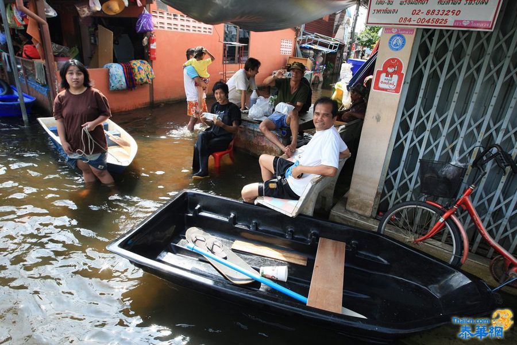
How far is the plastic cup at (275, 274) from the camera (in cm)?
269.9
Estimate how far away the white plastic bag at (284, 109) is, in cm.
506.6
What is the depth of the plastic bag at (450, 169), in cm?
271.1
